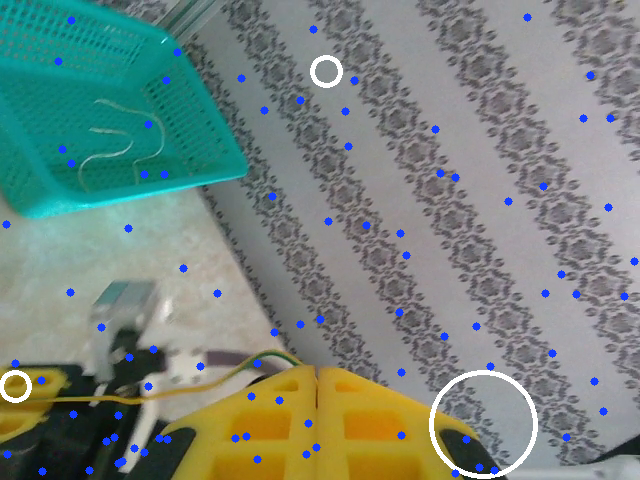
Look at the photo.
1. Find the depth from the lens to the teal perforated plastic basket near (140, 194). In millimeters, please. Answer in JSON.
{"value_mm": 406}
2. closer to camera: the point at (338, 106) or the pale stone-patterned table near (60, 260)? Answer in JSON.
{"value": "pale stone-patterned table near (60, 260)"}
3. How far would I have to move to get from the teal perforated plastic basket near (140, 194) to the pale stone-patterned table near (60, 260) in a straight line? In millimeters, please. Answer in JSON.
{"value_mm": 114}
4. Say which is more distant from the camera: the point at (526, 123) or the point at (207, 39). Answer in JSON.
{"value": "point at (207, 39)"}
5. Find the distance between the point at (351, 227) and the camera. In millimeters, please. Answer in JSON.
{"value_mm": 670}
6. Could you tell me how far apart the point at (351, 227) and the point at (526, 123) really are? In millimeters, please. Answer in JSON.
{"value_mm": 300}
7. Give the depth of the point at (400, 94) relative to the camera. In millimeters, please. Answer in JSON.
{"value_mm": 601}
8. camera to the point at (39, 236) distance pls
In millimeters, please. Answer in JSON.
{"value_mm": 409}
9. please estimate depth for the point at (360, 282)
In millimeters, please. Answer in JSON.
{"value_mm": 683}
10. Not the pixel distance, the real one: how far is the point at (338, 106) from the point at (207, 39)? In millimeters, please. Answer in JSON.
{"value_mm": 279}
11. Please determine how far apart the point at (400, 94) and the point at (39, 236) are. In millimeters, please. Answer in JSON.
{"value_mm": 513}
